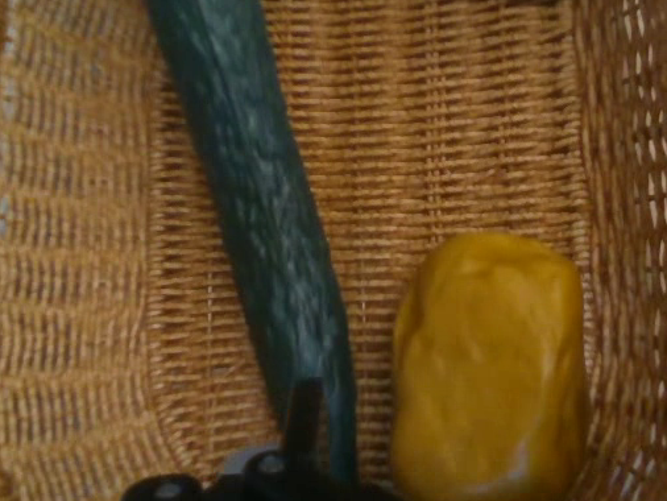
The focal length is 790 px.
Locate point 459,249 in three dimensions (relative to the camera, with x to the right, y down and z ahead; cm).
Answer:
(3.8, 0.0, 24.0)

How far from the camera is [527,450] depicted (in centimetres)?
21.3

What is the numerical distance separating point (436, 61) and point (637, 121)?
7.7 centimetres

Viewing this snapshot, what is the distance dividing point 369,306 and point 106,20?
15.7 centimetres

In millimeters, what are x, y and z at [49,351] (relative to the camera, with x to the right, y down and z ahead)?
(-103, 37, 293)

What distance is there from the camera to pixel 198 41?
26.3 cm

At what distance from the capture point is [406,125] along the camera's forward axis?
0.30m

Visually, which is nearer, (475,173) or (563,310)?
(563,310)

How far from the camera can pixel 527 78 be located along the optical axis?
0.29 meters

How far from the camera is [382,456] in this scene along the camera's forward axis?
27.9cm

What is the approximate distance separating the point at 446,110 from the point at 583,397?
12.0cm

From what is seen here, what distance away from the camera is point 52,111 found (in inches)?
12.15

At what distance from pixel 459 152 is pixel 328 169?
0.05 metres

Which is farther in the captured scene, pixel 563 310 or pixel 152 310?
pixel 152 310

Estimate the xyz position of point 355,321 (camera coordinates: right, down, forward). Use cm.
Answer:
(0.8, 2.6, 29.2)

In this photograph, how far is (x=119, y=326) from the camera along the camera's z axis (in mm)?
309

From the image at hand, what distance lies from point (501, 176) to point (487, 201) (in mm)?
10

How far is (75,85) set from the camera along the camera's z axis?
0.32 meters

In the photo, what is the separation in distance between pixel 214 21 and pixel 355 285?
104mm

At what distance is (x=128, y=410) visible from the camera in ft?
0.99

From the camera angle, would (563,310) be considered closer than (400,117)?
Yes
